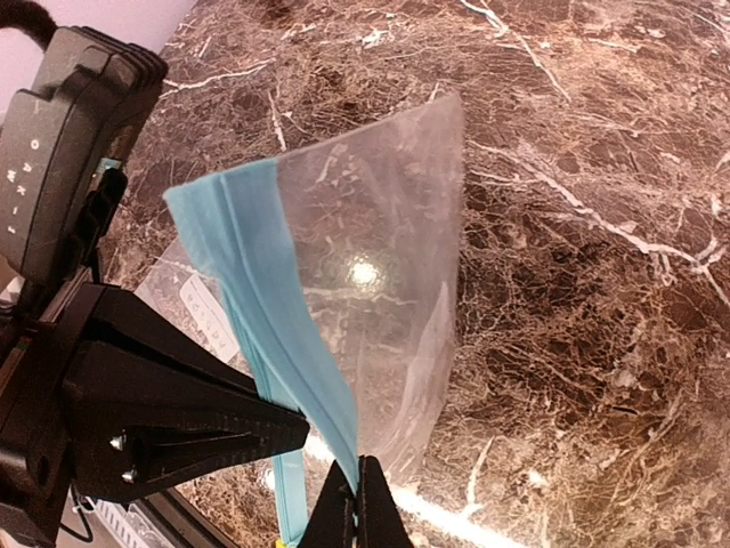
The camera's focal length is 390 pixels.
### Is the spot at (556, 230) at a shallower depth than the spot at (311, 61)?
Yes

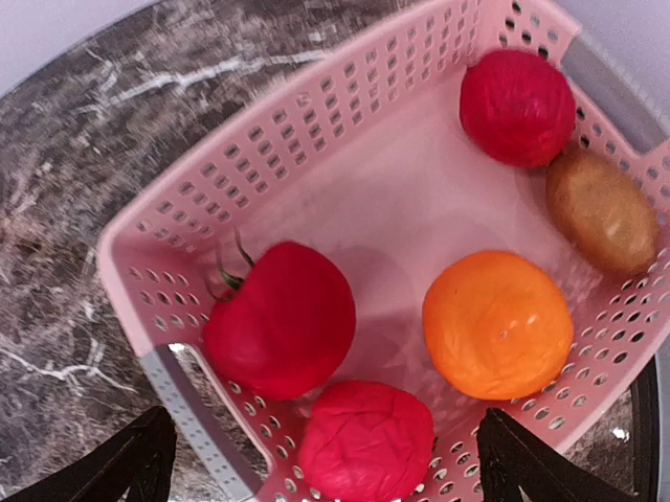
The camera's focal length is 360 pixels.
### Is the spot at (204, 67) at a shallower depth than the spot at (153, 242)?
No

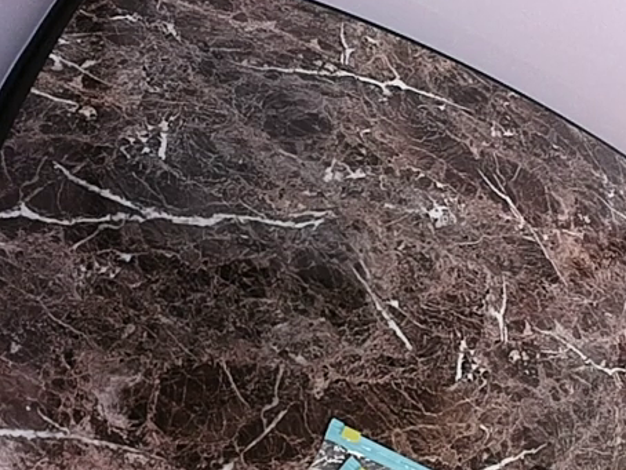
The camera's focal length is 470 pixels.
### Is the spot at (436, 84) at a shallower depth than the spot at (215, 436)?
No

